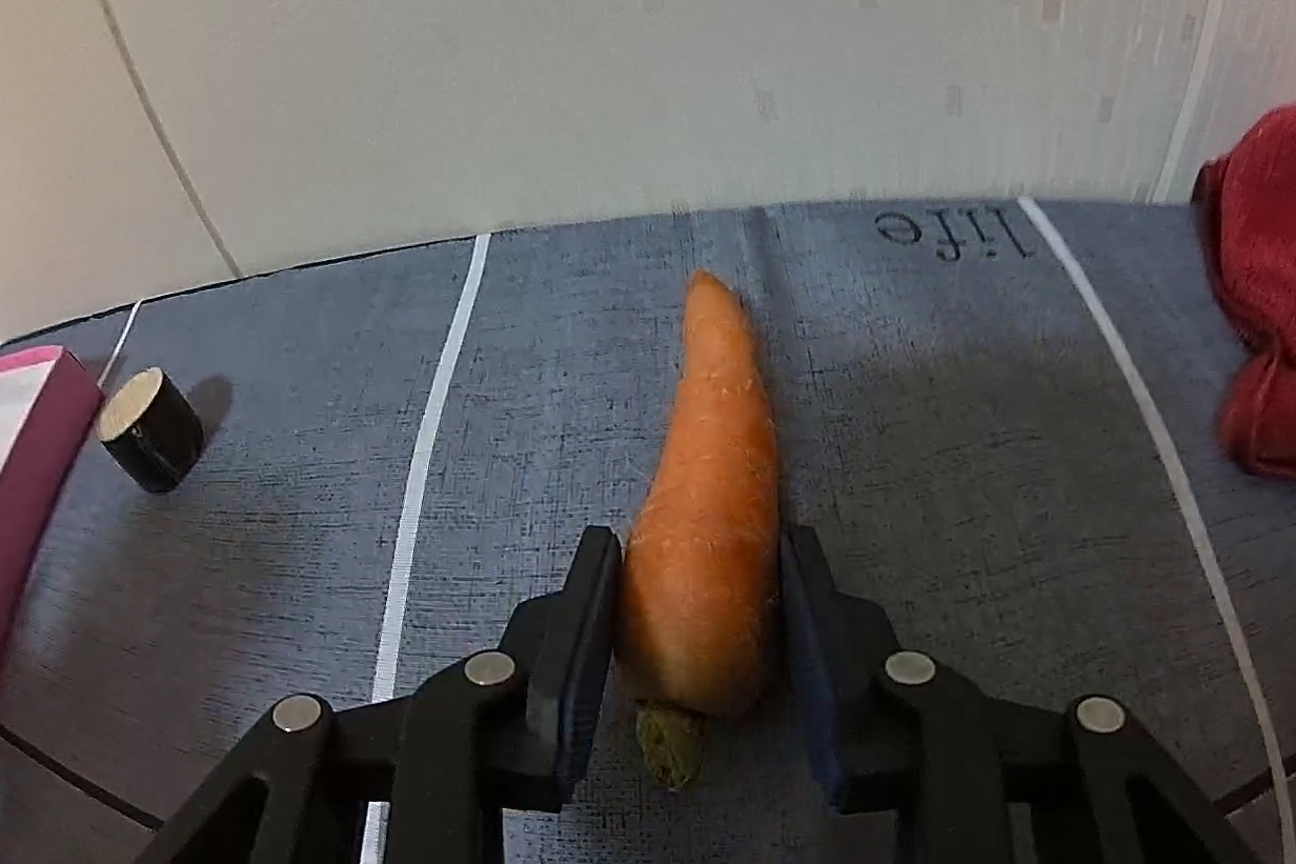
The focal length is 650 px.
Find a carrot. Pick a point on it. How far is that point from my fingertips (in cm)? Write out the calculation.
Where the fingertips would meet: pixel (703, 551), depth ~ 12.9 cm
Carrot: pixel (696, 600), depth ~ 9.8 cm
Forward = object depth - fingertip depth = 9.8 - 12.9 = -3.1 cm
Right of the fingertips ~ -0.1 cm
Down from the fingertips ~ -0.1 cm
Straight-line distance = sqrt(forward**2 + right**2 + down**2) = sqrt((-3.1)**2 + (-0.1)**2 + (-0.1)**2) = 3.1 cm
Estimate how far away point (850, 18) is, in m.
0.165
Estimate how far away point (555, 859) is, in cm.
9.5
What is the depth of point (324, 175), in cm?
19.5
